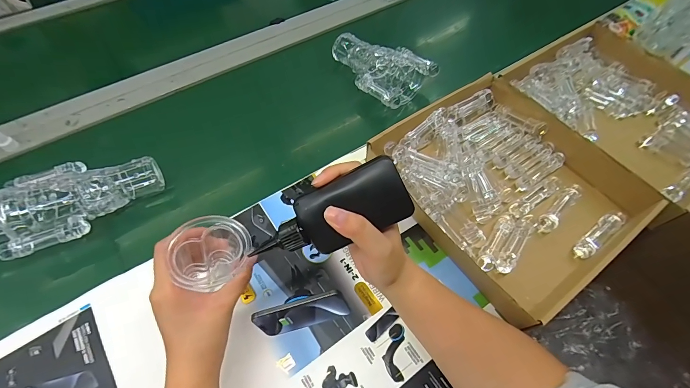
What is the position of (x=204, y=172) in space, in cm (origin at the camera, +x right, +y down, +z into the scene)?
(-29.8, -4.5, 68.7)

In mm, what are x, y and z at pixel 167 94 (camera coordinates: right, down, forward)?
(-333, -186, 607)

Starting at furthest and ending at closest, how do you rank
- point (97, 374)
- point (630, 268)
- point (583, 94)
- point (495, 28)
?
point (495, 28)
point (630, 268)
point (583, 94)
point (97, 374)

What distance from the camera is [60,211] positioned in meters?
0.42

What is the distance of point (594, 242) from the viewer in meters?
0.43

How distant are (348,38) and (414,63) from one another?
13.7 cm

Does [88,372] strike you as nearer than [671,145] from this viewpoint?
Yes

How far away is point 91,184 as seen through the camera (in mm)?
433

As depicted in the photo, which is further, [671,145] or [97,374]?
[671,145]

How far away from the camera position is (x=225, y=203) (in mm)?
711

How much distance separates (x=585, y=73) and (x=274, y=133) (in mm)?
626

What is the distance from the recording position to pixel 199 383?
28.0 cm

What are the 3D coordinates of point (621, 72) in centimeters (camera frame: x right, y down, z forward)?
(51.6, -22.6, 60.5)

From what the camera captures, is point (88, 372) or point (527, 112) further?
point (527, 112)

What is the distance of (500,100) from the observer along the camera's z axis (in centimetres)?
55.9

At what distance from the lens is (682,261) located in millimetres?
657

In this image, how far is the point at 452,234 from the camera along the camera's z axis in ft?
1.44

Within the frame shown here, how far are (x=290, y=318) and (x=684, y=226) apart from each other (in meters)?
0.75

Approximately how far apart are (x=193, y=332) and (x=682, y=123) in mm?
791

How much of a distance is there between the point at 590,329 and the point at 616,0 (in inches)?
39.22

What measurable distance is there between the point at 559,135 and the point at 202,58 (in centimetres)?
65.3

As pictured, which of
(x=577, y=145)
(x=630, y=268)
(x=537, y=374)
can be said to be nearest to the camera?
(x=537, y=374)

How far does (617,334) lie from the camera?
70.7 cm
